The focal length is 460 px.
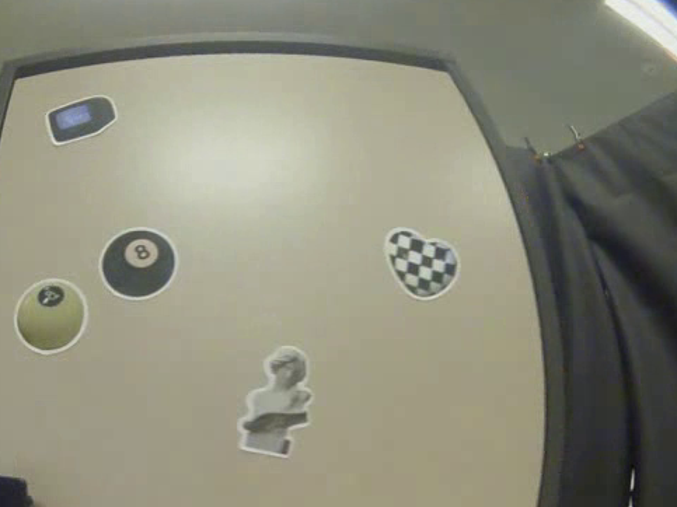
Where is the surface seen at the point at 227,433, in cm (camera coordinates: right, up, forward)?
(-5.4, -10.6, 21.1)

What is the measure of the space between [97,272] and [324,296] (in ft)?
0.428

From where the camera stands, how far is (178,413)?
20.7cm

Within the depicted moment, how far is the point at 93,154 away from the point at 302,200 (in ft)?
0.450

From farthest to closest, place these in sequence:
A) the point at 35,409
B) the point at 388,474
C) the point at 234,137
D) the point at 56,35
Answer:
the point at 56,35, the point at 234,137, the point at 388,474, the point at 35,409

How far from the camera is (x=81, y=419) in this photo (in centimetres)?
19.0

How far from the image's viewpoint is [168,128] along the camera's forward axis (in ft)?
0.904

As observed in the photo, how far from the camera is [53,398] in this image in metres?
0.190

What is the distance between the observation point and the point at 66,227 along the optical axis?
231 mm

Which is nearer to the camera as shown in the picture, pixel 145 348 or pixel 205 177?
pixel 145 348

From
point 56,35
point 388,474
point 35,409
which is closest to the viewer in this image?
point 35,409

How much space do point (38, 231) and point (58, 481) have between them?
171mm

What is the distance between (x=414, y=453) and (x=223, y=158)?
0.229m

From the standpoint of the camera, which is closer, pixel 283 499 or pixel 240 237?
pixel 283 499

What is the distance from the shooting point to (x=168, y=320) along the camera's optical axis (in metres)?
0.226

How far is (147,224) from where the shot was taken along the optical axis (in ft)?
0.802

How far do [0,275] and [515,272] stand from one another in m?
0.331

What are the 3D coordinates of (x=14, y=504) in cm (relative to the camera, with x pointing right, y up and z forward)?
(-15.3, -14.1, 14.4)

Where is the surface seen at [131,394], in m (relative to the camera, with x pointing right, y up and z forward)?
(-0.107, -0.083, 0.204)

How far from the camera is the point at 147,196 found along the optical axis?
0.252m

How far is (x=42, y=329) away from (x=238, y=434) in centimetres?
13.0

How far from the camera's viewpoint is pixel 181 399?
211 millimetres
